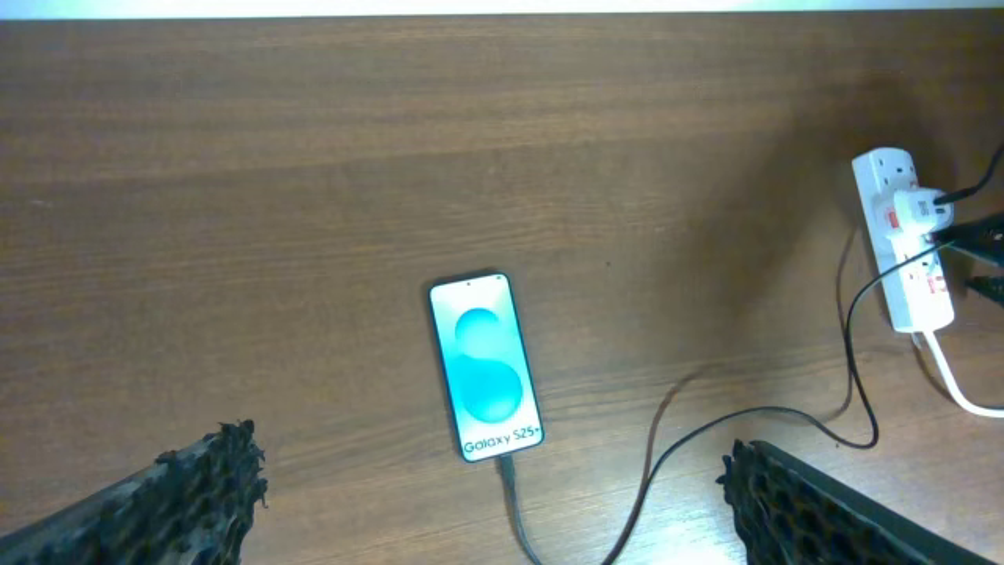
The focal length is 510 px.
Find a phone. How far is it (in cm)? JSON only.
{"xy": [479, 338], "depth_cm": 45.9}
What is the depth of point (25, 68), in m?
0.427
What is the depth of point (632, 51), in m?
0.564
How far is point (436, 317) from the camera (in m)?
0.457
